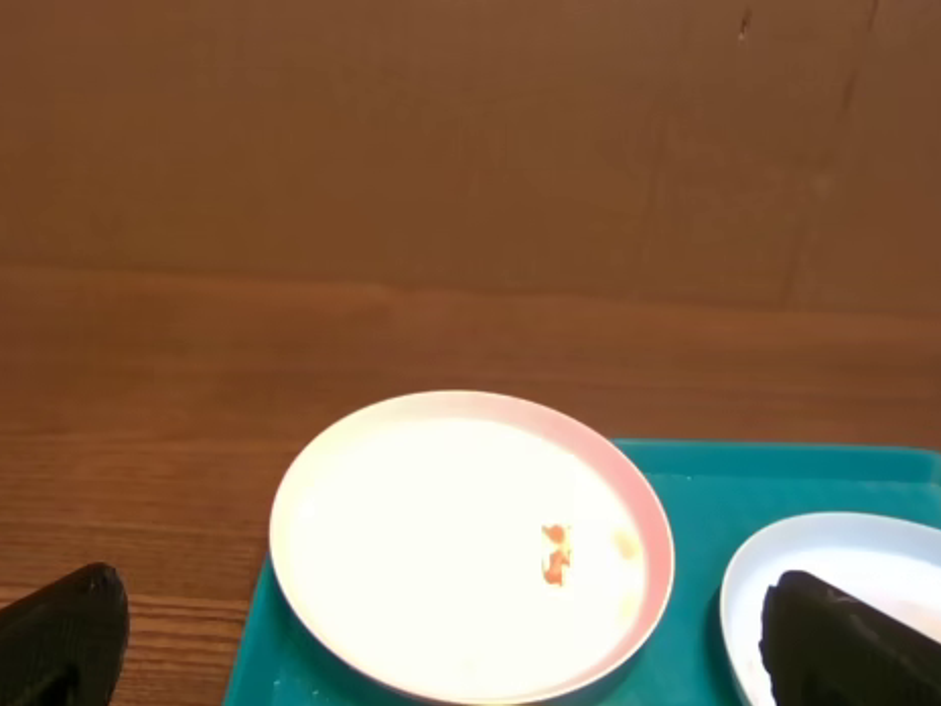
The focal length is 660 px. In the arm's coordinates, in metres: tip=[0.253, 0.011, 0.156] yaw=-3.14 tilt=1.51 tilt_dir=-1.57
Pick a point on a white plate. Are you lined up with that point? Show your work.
White plate: at (428, 487)
Where the gripper would land if lowered straight down: below the picture
Error right in the picture ≈ 0.000 m
Error up in the picture ≈ 0.208 m
Picture right, in the arm's axes = (cos(yaw), sin(yaw)) = (cos(-3.14), sin(-3.14)) = (-1.000, -0.002)
Picture up, in the arm's axes = (-sin(yaw), cos(yaw)) = (0.002, -1.000)
Move = error right * picture right + error up * picture up = 0.000 * (-1.000, -0.002) + 0.208 * (0.002, -1.000) = (0.000, -0.208) m
New position = tip + move = (0.253, 0.011) + (0.000, -0.208) = (0.253, -0.197) m
Distance to move = sqrt(0.000^2 + (-0.208)^2) = 0.208 m
Lined up (within 0.02 m)? 0.208 >= 0.02, so no
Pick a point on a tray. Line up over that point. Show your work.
Tray: at (731, 487)
Where the gripper would land if lowered straight down: below the picture
Error right in the picture ≈ 0.176 m
Error up in the picture ≈ 0.234 m
Picture right, in the arm's axes = (cos(yaw), sin(yaw)) = (cos(-3.14), sin(-3.14)) = (-1.000, -0.002)
Picture up, in the arm's axes = (-sin(yaw), cos(yaw)) = (0.002, -1.000)
Move = error right * picture right + error up * picture up = 0.176 * (-1.000, -0.002) + 0.234 * (0.002, -1.000) = (-0.176, -0.234) m
New position = tip + move = (0.253, 0.011) + (-0.176, -0.234) = (0.077, -0.223) m
Distance to move = sqrt((-0.176)^2 + (-0.234)^2) = 0.293 m
Lined up before moving (within 0.02 m)? 0.293 >= 0.02, so no
